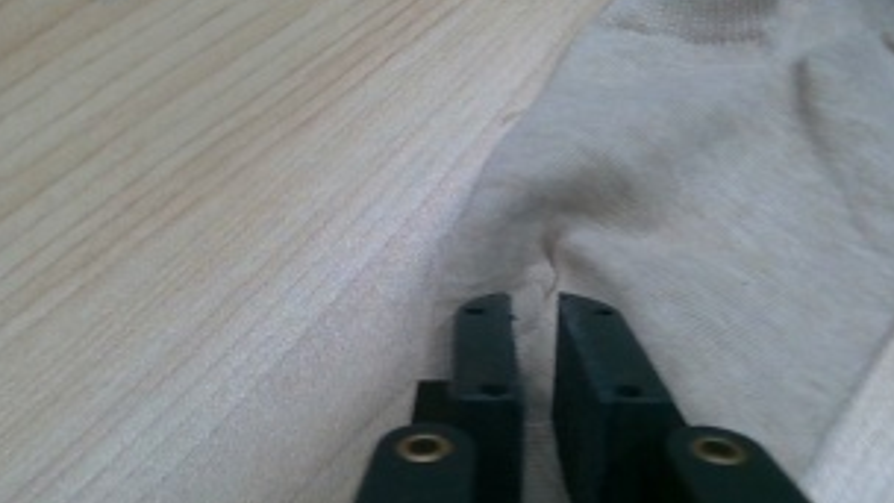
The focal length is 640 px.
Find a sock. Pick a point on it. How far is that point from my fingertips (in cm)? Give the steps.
Where the fingertips would meet: pixel (525, 354), depth ≈ 11.4 cm
Sock: pixel (733, 177), depth ≈ 13.0 cm
Ahead = object depth - fingertip depth = 13.0 - 11.4 = 1.6 cm
Right of the fingertips ≈ 4.4 cm
Down from the fingertips ≈ -3.5 cm
Straight-line distance = √(ahead² + right² + down²) = √(1.6² + 4.4² + (-3.5)²) = 5.8 cm
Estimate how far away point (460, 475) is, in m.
0.065
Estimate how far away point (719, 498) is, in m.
0.061
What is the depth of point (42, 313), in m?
0.123
